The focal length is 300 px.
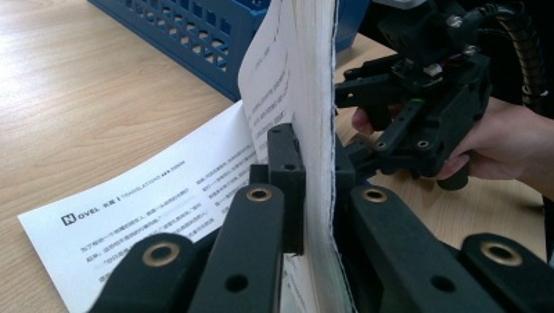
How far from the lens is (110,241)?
0.177m

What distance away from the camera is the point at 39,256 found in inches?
6.43

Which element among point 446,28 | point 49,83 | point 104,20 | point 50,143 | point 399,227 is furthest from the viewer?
point 104,20

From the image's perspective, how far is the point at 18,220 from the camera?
0.174 metres

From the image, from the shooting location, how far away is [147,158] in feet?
0.738

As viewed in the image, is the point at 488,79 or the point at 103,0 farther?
the point at 103,0

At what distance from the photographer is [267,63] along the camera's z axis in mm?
140

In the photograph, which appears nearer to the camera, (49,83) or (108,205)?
(108,205)

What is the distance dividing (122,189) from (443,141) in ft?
0.667

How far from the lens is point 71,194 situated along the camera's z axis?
19.2 cm

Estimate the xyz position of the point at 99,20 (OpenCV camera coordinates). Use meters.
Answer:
(-0.204, -0.157, 0.343)

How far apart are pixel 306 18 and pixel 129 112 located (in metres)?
0.216

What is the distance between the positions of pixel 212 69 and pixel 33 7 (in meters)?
0.221

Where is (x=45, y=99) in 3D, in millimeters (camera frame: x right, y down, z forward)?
(-187, -46, 242)

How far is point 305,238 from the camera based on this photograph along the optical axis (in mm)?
90

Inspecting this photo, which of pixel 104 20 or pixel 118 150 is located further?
pixel 104 20

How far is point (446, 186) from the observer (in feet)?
0.813

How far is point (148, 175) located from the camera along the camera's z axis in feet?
0.700

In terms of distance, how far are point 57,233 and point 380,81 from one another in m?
0.233

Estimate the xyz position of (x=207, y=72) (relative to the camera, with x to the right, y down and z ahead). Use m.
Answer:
(-0.070, -0.084, 0.300)

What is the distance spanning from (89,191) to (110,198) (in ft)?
0.046

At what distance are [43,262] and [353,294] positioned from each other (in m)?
0.170

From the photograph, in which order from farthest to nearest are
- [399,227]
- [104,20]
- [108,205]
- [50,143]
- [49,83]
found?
1. [104,20]
2. [49,83]
3. [50,143]
4. [108,205]
5. [399,227]
